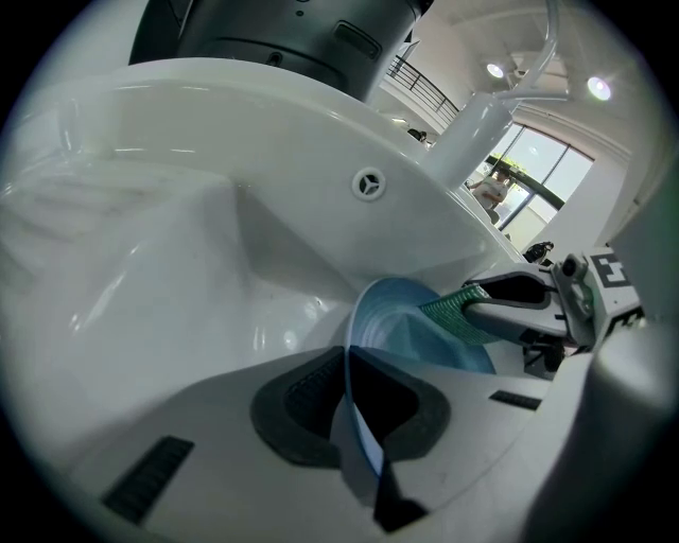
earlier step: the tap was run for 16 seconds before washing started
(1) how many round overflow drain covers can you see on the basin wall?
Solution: just one
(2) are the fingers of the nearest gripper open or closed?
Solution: closed on something
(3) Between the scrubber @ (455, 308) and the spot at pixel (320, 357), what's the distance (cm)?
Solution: Approx. 14.6 cm.
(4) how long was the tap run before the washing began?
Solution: the tap was run for 16 seconds.
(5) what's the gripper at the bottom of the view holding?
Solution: a blue dish
